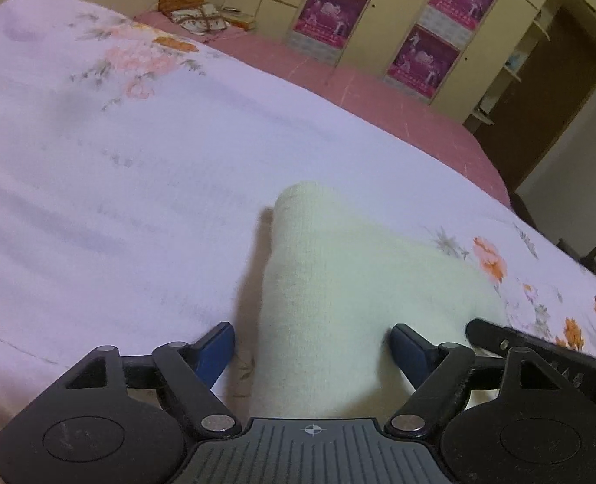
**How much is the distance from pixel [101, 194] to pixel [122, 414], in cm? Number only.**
15.1

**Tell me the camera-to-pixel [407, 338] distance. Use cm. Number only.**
12.2

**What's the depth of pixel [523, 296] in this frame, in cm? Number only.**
28.9

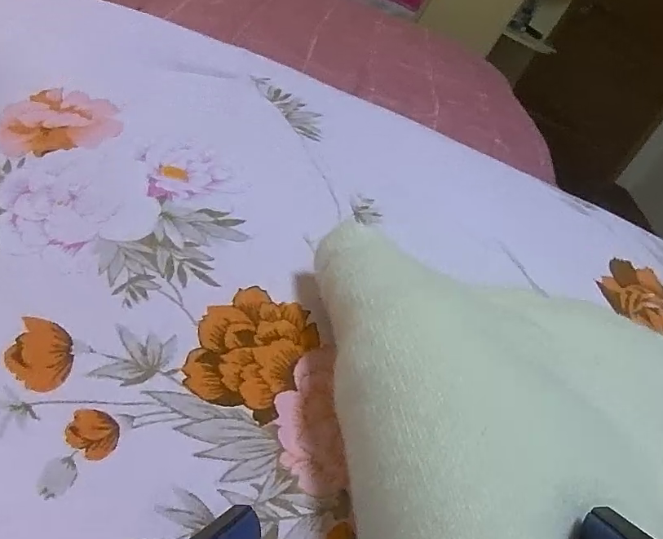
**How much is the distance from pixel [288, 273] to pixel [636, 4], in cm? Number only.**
300.1

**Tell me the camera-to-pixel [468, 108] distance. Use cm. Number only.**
141.0

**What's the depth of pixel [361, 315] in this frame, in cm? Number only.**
17.8

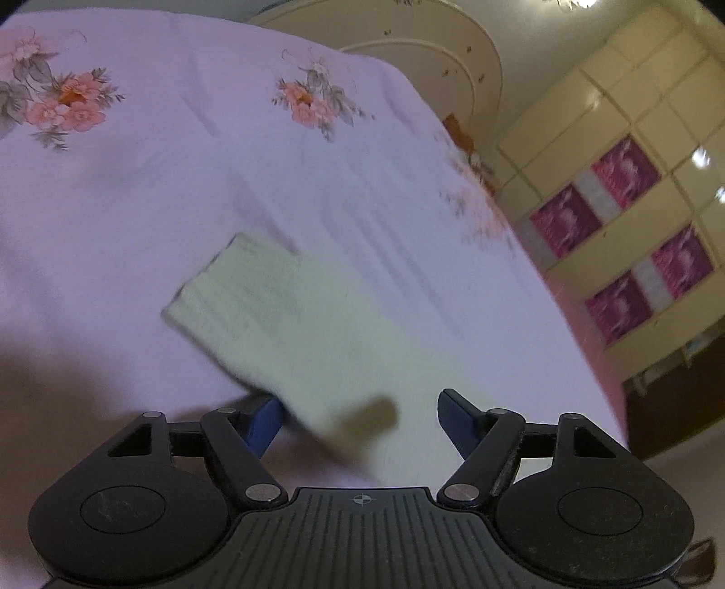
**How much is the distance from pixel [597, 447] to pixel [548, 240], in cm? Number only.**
253.6

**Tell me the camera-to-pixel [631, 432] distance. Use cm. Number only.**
234.9

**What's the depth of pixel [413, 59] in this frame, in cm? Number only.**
97.0

